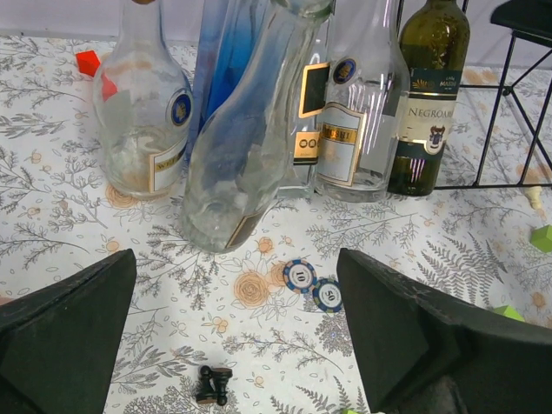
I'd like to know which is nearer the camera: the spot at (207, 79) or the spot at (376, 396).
spot at (376, 396)
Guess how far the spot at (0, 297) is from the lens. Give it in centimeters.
33.4
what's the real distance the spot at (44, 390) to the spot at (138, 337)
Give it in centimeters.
30.8
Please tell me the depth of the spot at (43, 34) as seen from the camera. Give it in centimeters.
48.6
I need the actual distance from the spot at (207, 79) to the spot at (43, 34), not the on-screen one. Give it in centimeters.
34.4
